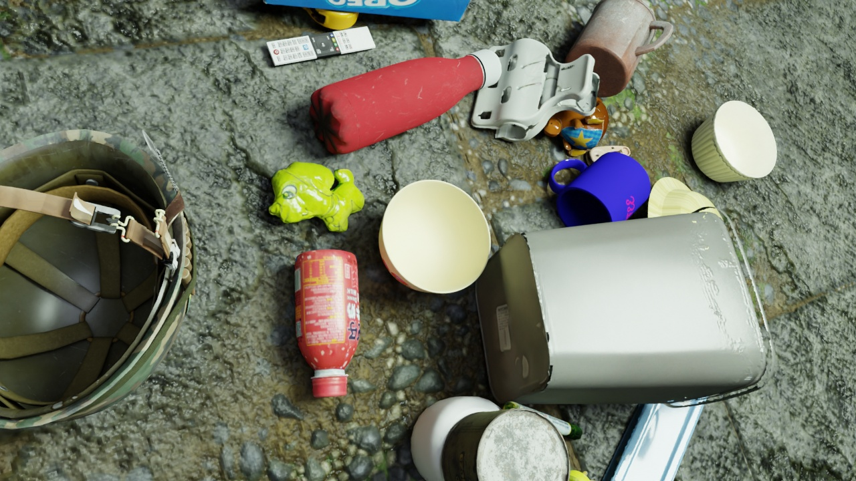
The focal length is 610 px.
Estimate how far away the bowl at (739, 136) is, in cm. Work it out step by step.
Edges: (691, 142), (776, 142)
Actual span parallel to the image plane ≈ 12.1 cm
Apparent span = 776 − 691 = 85 px
Distance from the camera = focal length × actual span / apparent span = 610 × 12.1 / 85 = 86.8 cm
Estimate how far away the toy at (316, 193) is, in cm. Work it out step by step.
Edges: (269, 206), (363, 205)
Actual span parallel to the image plane ≈ 9.7 cm
Apparent span = √((363 − 269)² + (206 − 205)²) = 94 px
Distance from the camera = focal length × actual span / apparent span = 610 × 9.7 / 94 = 62.9 cm
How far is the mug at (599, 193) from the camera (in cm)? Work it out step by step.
Edges: (549, 186), (651, 186)
Actual span parallel to the image plane ≈ 12.6 cm
Apparent span = 651 − 549 = 102 px
Distance from the camera = focal length × actual span / apparent span = 610 × 12.6 / 102 = 75.4 cm
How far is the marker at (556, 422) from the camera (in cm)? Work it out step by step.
Edges: (505, 403), (581, 436)
Actual span parallel to the image plane ≈ 8.7 cm
Apparent span = √((581 − 505)² + (436 − 403)²) = 83 px
Distance from the camera = focal length × actual span / apparent span = 610 × 8.7 / 83 = 63.9 cm
